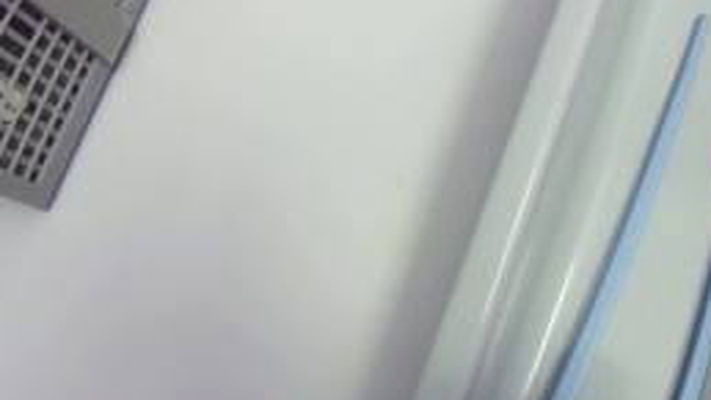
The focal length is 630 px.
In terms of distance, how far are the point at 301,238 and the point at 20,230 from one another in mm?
130

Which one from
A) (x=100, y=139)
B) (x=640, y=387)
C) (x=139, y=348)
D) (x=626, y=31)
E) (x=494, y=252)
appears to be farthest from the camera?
(x=100, y=139)

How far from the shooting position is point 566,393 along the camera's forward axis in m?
0.153

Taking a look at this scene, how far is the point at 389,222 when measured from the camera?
0.186 meters

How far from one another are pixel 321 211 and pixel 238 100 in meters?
0.054

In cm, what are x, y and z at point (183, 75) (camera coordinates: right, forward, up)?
(-6.5, 22.8, 4.7)

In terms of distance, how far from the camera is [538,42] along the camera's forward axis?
0.621ft

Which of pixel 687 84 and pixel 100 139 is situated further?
pixel 100 139

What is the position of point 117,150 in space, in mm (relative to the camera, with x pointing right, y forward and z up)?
(-91, 228, 21)

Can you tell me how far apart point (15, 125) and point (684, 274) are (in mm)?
220

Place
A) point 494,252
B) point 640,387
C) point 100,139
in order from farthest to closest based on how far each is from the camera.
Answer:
point 100,139 → point 640,387 → point 494,252

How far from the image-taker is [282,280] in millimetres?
191

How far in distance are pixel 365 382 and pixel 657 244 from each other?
0.302ft

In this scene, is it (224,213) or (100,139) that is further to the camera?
(100,139)

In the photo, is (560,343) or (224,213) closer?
(560,343)

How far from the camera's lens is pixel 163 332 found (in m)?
0.199

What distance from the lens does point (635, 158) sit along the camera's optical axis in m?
0.168

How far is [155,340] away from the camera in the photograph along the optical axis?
0.654 feet

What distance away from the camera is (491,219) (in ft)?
0.428

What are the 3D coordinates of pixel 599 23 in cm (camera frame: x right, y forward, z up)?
(5.7, 13.9, 4.4)

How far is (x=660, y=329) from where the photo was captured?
0.499ft

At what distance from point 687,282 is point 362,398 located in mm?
98

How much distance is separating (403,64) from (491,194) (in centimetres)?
8.3
